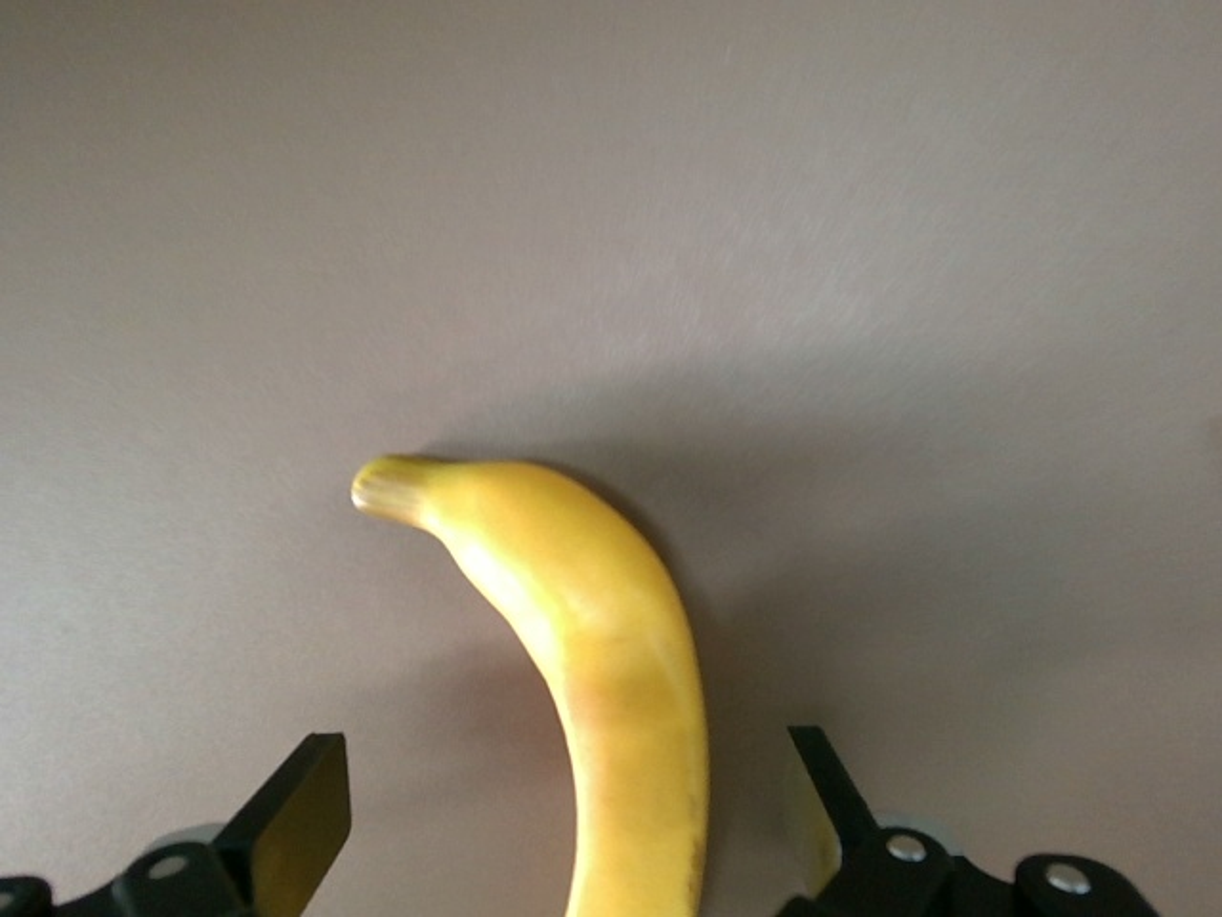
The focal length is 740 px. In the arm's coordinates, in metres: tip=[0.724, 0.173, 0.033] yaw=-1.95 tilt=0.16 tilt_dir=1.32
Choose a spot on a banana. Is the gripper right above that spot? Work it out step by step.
Banana: at (594, 669)
Spot straight below the gripper: (582, 720)
Gap right in the picture ≈ 0.003 m
Gap up in the picture ≈ 0.013 m
Picture right, in the arm's axes = (cos(yaw), sin(yaw)) = (cos(-1.95), sin(-1.95)) = (-0.370, -0.929)
Picture up, in the arm's axes = (-sin(yaw), cos(yaw)) = (0.929, -0.370)
Move = gap right × picture right + gap up × picture up = 0.003 × (-0.370, -0.929) + 0.013 × (0.929, -0.370) = (0.011, -0.008) m
Goal = tip + move = (0.724, 0.173) + (0.011, -0.008) = (0.735, 0.165) m
Distance to move = √(0.011² + (-0.008)²) = 0.014 m
Lined up (within 0.02 m)? 0.014 < 0.02, so yes
